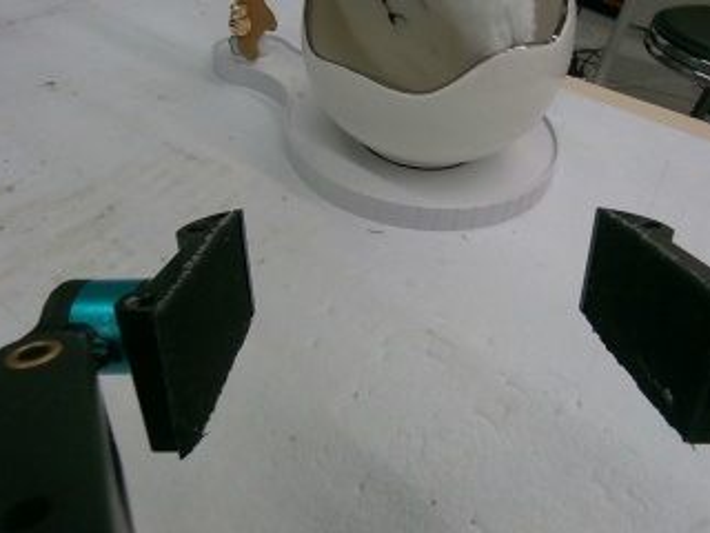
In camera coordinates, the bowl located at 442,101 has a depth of 0.20 m.
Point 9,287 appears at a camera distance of 0.21 m.
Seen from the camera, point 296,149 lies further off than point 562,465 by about 0.10 m.
